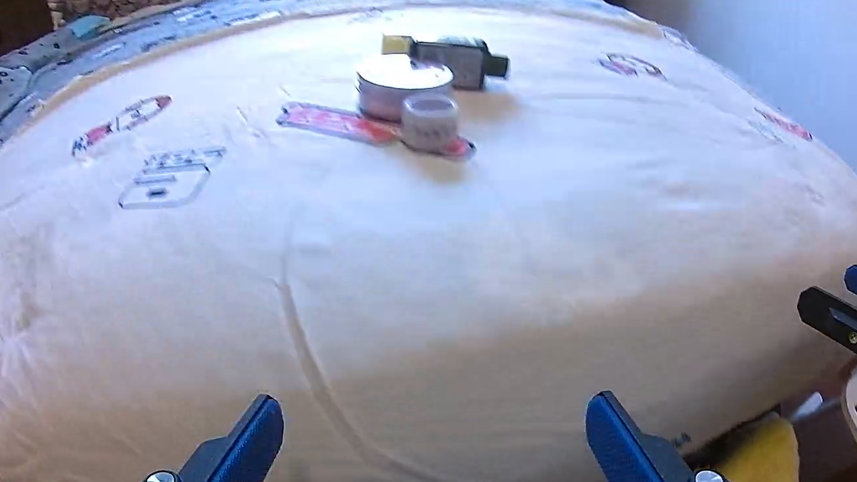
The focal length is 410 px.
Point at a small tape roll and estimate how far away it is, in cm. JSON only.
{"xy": [430, 117], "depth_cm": 21.5}
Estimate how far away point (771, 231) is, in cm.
20.8
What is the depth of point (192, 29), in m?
0.516
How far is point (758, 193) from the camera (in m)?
0.237
